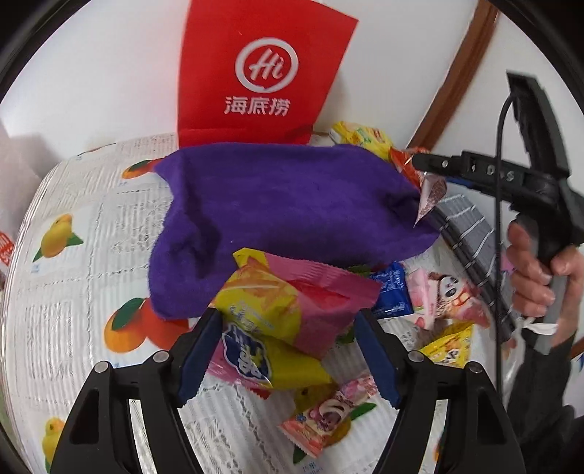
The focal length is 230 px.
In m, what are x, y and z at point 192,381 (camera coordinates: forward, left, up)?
(0.070, 0.037, -0.049)

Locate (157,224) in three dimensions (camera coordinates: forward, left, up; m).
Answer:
(0.216, 0.144, 0.032)

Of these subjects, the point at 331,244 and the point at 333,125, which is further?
the point at 333,125

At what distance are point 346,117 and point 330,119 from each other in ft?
0.158

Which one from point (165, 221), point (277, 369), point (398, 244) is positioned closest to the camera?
point (277, 369)

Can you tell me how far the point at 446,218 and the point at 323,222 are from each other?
0.252 meters

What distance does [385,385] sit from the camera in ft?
0.225

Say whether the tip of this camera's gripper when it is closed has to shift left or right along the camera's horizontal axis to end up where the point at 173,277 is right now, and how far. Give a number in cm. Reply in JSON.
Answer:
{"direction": "left", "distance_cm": 8.3}

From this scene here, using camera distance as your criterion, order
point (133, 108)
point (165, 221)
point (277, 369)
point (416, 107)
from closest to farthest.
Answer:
point (277, 369) → point (165, 221) → point (133, 108) → point (416, 107)

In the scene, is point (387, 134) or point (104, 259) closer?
point (104, 259)

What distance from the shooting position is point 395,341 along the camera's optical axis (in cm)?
8.0

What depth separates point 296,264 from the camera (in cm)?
12.6

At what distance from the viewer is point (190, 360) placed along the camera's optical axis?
72mm

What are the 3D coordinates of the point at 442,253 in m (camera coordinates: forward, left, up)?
(0.315, -0.262, 0.001)

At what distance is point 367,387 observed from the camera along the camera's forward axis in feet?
0.498

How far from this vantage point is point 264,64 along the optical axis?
212 mm

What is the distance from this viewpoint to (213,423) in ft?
0.403

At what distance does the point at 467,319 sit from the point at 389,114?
1.823 ft

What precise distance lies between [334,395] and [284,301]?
95 millimetres

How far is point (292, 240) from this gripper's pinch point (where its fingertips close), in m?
0.123

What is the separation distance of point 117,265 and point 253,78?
27.7cm

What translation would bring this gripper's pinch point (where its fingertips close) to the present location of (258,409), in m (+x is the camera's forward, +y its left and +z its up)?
(0.009, 0.023, -0.083)

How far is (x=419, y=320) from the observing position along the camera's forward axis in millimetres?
215

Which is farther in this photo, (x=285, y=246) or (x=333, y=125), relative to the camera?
(x=333, y=125)

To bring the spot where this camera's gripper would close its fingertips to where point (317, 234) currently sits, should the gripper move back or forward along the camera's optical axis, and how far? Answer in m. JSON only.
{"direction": "forward", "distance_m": 0.129}

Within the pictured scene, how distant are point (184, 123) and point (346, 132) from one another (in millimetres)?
328

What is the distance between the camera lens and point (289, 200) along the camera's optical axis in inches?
11.11
